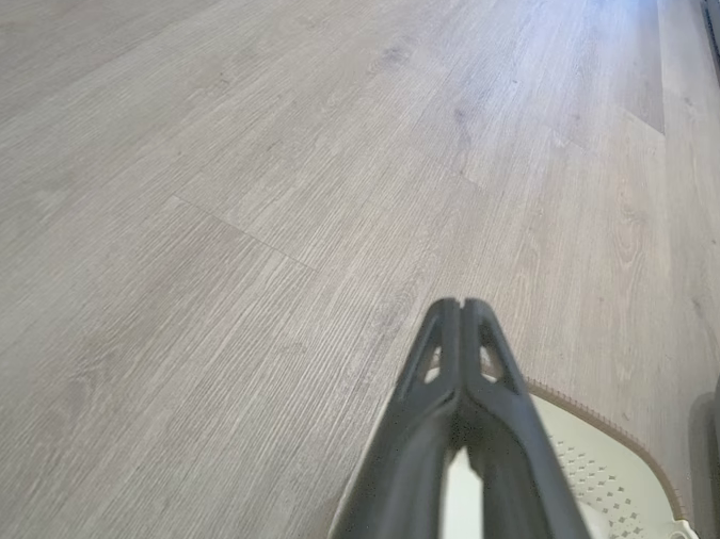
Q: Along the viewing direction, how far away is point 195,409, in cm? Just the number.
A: 53
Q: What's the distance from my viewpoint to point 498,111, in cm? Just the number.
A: 100
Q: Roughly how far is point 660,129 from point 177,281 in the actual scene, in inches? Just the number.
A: 48
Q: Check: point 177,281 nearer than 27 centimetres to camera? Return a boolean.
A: false
